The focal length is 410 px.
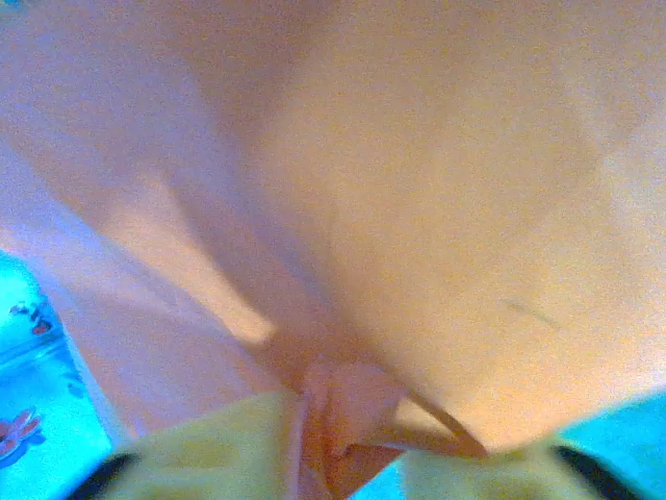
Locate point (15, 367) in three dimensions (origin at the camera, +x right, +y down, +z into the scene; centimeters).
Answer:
(-56.9, 20.7, 71.1)

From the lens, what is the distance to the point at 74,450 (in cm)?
64.8

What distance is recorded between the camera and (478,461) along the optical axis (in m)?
0.06

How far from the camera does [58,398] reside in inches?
27.37

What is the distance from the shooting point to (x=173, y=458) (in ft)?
0.21

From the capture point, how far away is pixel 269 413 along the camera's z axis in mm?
78

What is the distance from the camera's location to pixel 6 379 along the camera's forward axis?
2.280ft

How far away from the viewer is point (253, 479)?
59 mm

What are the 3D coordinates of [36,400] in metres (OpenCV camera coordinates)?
(-0.512, 0.256, 0.685)

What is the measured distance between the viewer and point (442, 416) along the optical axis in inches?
2.97

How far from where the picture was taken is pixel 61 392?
0.70 metres

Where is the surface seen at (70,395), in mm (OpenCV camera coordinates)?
(-467, 254, 704)
